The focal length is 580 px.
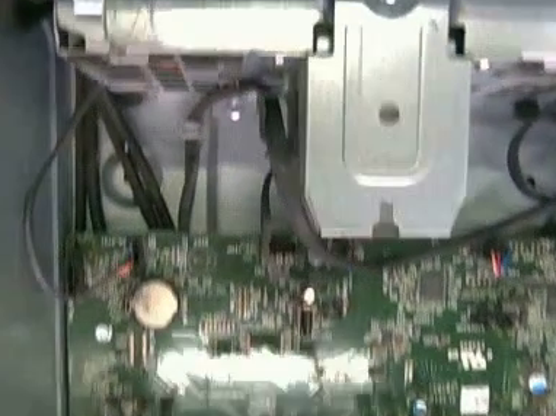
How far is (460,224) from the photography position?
0.28 meters

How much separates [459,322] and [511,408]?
1.93 inches

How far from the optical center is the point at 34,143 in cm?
21.9

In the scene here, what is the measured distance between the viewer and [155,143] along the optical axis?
0.27 m

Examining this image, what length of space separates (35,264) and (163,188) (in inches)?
2.99

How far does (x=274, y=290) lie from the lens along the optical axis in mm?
260

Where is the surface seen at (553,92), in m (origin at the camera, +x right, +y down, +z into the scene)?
(0.114, -0.048, 0.247)

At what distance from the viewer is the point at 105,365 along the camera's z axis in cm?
25.6

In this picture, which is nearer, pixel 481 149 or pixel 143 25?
pixel 143 25

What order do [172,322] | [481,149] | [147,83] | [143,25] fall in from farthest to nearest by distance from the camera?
[481,149] > [172,322] > [147,83] > [143,25]

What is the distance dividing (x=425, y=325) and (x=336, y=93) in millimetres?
137

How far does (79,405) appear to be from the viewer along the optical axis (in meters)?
0.26

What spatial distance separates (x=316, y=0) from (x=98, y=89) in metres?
0.11

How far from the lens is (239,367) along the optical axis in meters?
0.26

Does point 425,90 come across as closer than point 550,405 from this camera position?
Yes

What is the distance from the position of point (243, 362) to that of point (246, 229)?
6.2 centimetres

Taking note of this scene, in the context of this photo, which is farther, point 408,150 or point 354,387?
point 354,387

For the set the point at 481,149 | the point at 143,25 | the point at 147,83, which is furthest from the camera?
the point at 481,149

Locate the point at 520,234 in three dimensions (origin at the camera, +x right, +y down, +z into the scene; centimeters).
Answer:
(11.1, 1.3, 27.1)

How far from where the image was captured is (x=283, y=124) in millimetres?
191

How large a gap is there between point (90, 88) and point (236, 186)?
78mm

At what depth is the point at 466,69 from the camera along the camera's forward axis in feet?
0.58

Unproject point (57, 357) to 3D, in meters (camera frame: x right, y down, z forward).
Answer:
(-0.098, 0.066, 0.247)
